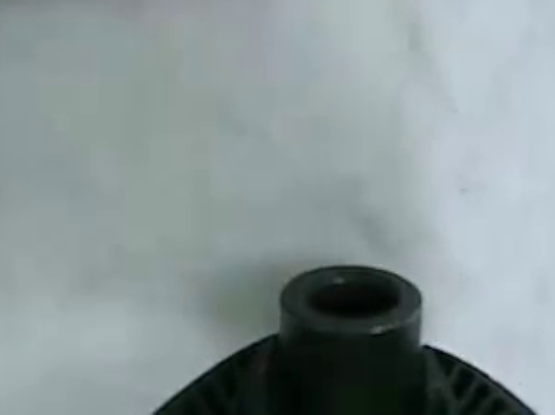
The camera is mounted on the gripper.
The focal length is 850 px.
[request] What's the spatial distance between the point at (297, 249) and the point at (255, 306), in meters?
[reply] 0.012 meters.
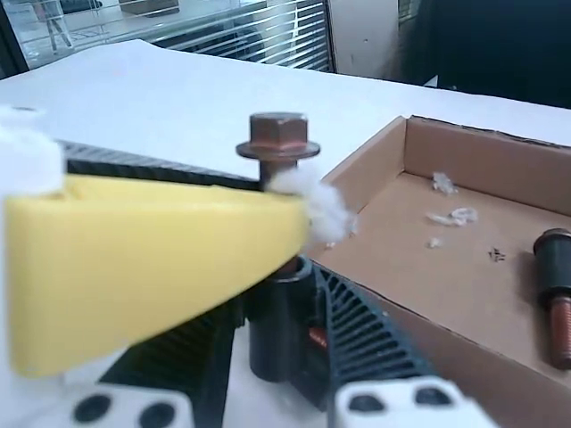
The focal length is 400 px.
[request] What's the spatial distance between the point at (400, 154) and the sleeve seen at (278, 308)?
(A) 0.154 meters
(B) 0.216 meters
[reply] (B)
